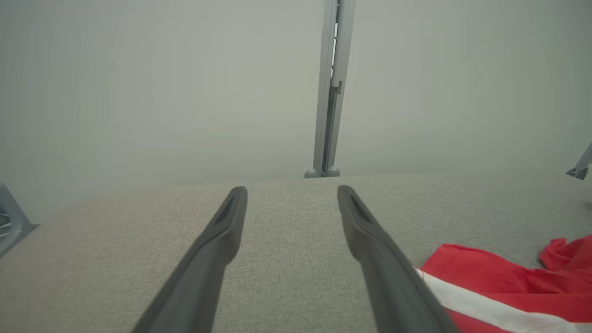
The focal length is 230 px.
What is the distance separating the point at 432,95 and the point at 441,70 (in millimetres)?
69

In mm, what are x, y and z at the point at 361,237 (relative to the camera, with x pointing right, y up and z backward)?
(23, -21, -79)

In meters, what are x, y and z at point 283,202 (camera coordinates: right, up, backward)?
(-0.018, -0.041, -0.352)

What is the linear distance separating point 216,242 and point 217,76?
1.956ft

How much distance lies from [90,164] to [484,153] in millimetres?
1263

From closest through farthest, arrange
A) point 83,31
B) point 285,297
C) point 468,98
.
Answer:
point 285,297 < point 83,31 < point 468,98

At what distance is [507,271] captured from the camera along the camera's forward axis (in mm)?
210

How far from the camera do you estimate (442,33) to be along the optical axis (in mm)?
577

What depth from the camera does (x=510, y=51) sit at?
0.61 metres

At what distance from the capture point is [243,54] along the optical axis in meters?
0.56

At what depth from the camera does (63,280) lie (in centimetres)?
22.6

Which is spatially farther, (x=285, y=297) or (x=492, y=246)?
(x=492, y=246)

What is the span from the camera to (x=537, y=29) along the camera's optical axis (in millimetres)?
583

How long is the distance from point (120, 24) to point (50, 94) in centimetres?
26.9

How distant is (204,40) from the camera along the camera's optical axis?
532 millimetres

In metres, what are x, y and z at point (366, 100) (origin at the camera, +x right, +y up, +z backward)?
(0.206, 0.218, -0.649)

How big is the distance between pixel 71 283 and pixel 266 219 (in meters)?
0.22

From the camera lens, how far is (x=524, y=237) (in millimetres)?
279

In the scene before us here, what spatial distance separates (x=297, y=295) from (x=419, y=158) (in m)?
0.71

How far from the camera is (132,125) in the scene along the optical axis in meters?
0.61

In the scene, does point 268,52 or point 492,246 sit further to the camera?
point 268,52

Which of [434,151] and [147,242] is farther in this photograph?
[434,151]

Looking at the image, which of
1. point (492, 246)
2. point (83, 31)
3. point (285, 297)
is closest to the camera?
point (285, 297)
